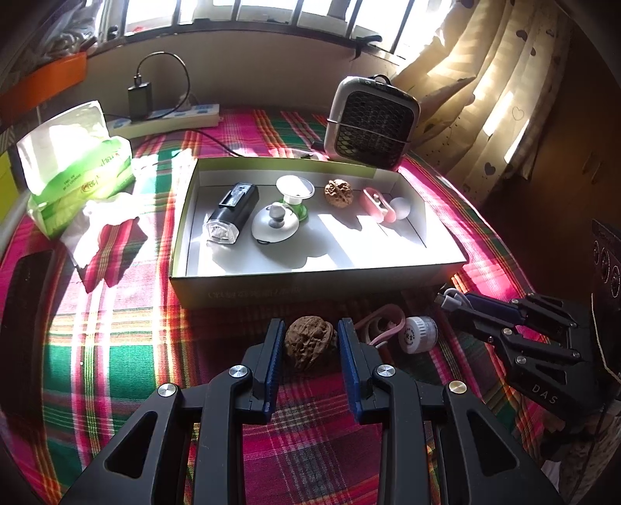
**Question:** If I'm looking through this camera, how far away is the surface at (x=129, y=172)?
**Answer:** 20.0 cm

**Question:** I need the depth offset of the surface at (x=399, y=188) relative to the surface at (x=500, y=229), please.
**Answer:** -47.8 cm

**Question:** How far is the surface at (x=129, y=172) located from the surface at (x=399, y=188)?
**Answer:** 32.6 cm

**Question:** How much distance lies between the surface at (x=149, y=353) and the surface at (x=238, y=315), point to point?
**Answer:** 6.7 cm

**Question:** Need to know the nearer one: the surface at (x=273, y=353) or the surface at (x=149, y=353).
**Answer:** The surface at (x=273, y=353)

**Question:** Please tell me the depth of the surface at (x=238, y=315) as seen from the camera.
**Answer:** 15.2 cm

